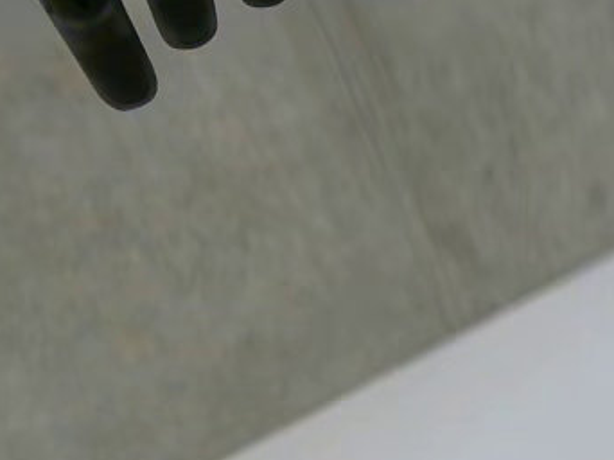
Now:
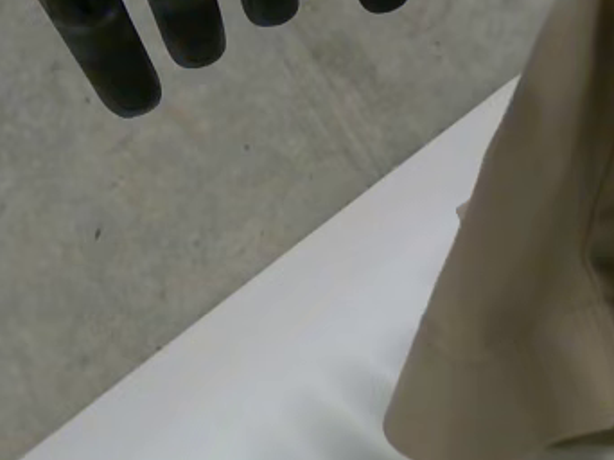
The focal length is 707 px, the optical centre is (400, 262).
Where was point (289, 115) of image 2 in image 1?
[403, 277]
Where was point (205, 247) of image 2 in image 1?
[321, 364]
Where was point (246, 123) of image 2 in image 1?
[370, 278]
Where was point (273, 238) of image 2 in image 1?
[372, 365]
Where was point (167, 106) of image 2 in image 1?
[316, 260]
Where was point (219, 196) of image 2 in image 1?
[339, 329]
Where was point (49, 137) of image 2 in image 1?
[231, 271]
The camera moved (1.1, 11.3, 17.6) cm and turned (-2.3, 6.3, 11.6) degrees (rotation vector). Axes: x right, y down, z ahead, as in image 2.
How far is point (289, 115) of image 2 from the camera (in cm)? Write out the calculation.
Same point in image 1: (403, 277)
Lens distortion: small
Without the rotation = (403, 277) rotated by (2.3, -6.3, -11.6) degrees = (326, 256)
Disparity in y = 256 − 115 = 141 px
Pixels from centre = 256 − 262 = -6 px
Depth = (focal length × move down − pixels from centre × move ahead) / disparity = (707 × 11.3 − (-6) × 17.6) / 141 = (7989.1 − (-105.6)) / 141 = 8094.7 / 141 = 57.4 cm
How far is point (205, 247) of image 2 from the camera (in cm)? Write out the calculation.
Same point in image 1: (321, 364)
Lens distortion: small
Without the rotation = (321, 364) rotated by (2.3, -6.3, -11.6) degrees = (262, 359)
Disparity in y = 359 − 247 = 112 px
Pixels from centre = 359 − 262 = 97 px
Depth = (focal length × move down − pixels from centre × move ahead) / disparity = (707 × 11.3 − 97 × 17.6) / 112 = (7989.1 − 1707.2) / 112 = 6281.9 / 112 = 56.1 cm
